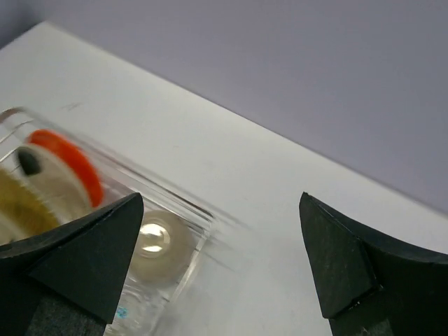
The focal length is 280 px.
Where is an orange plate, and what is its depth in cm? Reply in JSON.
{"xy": [54, 143], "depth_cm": 39.5}
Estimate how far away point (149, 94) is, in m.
0.637
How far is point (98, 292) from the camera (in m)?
0.102
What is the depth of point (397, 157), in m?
0.524
